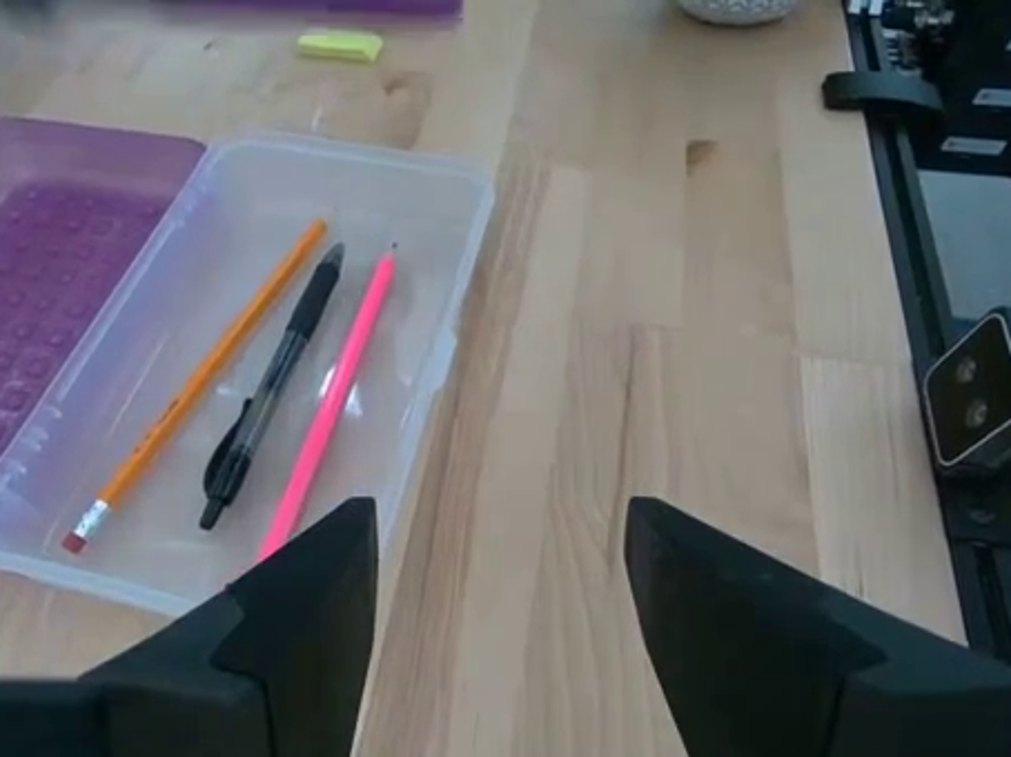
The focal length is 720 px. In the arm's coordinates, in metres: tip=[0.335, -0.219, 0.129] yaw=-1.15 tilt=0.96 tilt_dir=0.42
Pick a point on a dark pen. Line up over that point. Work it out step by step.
Dark pen: at (228, 466)
Where the gripper would land: (477, 724)
Gap right in the image ~ -0.088 m
Gap up in the image ~ 0.087 m
Image right, in the arm's axes = (cos(yaw), sin(yaw)) = (cos(-1.15), sin(-1.15)) = (0.408, -0.913)
Image up, in the arm's axes = (-sin(yaw), cos(yaw)) = (0.913, 0.408)
Move = gap right * image right + gap up * image up = -0.088 * (0.408, -0.913) + 0.087 * (0.913, 0.408) = (0.044, 0.116) m
New position = tip + move = (0.335, -0.219) + (0.044, 0.116) = (0.379, -0.103) m
Length of the move = sqrt(0.044**2 + 0.116**2) = 0.124 m
Lined up to begin with (within 0.02 m)? 0.124 >= 0.02, so no
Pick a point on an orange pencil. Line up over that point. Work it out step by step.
Orange pencil: at (139, 459)
Where the gripper would land: (477, 724)
Gap right in the image ~ -0.125 m
Gap up in the image ~ 0.093 m
Image right, in the arm's axes = (cos(yaw), sin(yaw)) = (cos(-1.15), sin(-1.15)) = (0.408, -0.913)
Image up, in the arm's axes = (-sin(yaw), cos(yaw)) = (0.913, 0.408)
Move = gap right * image right + gap up * image up = -0.125 * (0.408, -0.913) + 0.093 * (0.913, 0.408) = (0.034, 0.152) m
New position = tip + move = (0.335, -0.219) + (0.034, 0.152) = (0.369, -0.067) m
Length of the move = sqrt(0.034**2 + 0.152**2) = 0.156 m
Lined up to begin with (within 0.02 m)? 0.156 >= 0.02, so no
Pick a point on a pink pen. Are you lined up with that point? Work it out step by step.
Pink pen: at (348, 366)
Where the gripper would land: (477, 724)
Gap right in the image ~ -0.048 m
Gap up in the image ~ 0.135 m
Image right, in the arm's axes = (cos(yaw), sin(yaw)) = (cos(-1.15), sin(-1.15)) = (0.408, -0.913)
Image up, in the arm's axes = (-sin(yaw), cos(yaw)) = (0.913, 0.408)
Move = gap right * image right + gap up * image up = -0.048 * (0.408, -0.913) + 0.135 * (0.913, 0.408) = (0.104, 0.099) m
New position = tip + move = (0.335, -0.219) + (0.104, 0.099) = (0.439, -0.120) m
Length of the move = sqrt(0.104**2 + 0.099**2) = 0.144 m
Lined up (within 0.02 m)? 0.144 >= 0.02, so no
